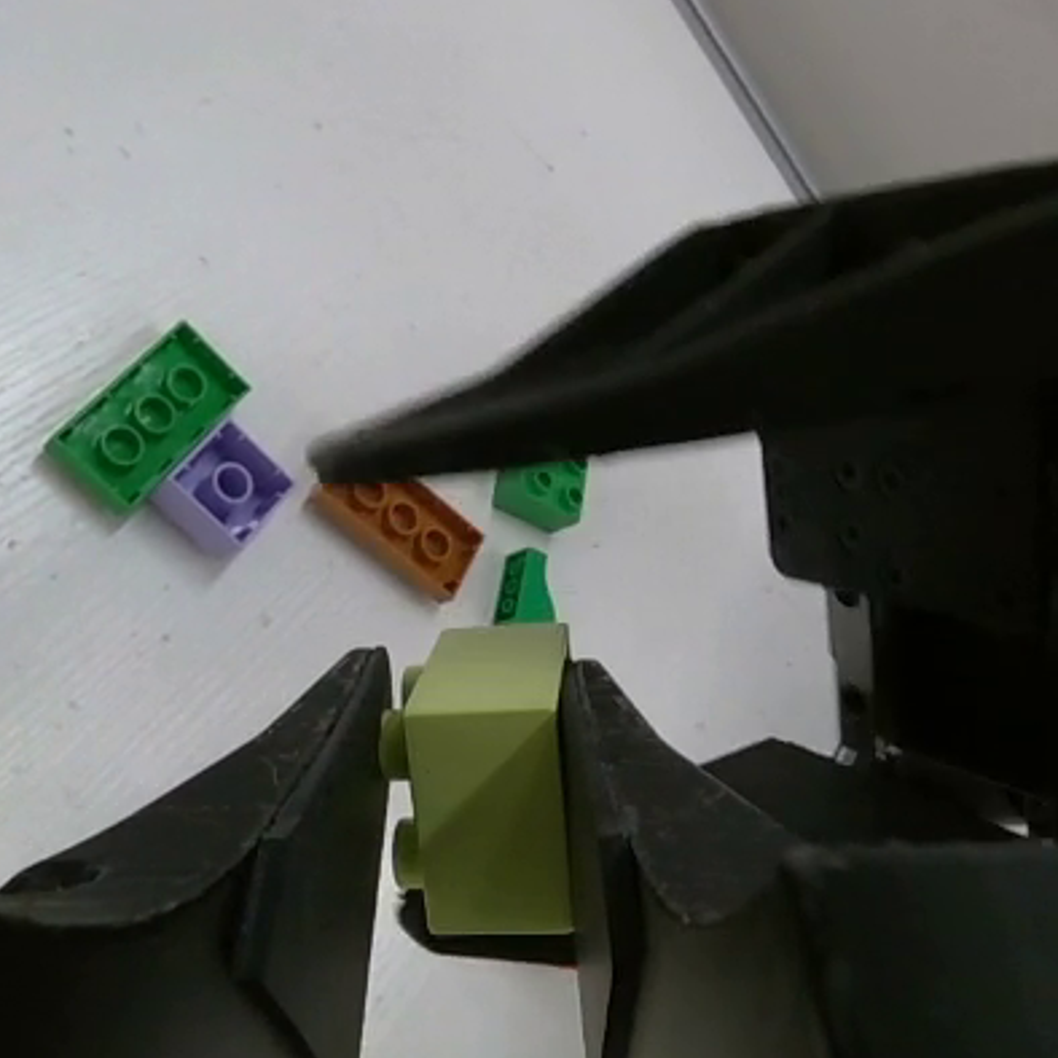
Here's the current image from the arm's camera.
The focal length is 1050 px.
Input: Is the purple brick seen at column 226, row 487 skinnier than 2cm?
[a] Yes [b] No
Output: [b]
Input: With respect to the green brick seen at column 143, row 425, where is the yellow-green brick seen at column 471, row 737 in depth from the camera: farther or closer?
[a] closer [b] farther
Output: [a]
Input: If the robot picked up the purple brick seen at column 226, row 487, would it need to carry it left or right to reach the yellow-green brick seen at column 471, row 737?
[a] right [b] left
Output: [a]
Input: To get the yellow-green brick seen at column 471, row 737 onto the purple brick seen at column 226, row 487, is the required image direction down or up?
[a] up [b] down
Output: [a]
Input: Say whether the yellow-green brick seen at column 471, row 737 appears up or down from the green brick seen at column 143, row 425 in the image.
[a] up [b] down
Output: [b]
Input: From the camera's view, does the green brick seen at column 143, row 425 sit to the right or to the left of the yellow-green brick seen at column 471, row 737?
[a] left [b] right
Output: [a]
